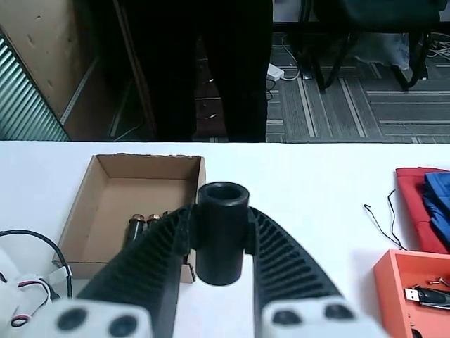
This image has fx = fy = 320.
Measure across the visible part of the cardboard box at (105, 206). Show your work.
True size ≈ 16.6 cm
Edge pixels: (59, 240), (174, 156)
Size in the image = sqrt((174 - 59)^2 + (240 - 156)^2) = 142 px
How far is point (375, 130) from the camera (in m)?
1.419
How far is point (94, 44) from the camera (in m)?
1.487
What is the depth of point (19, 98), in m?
1.059
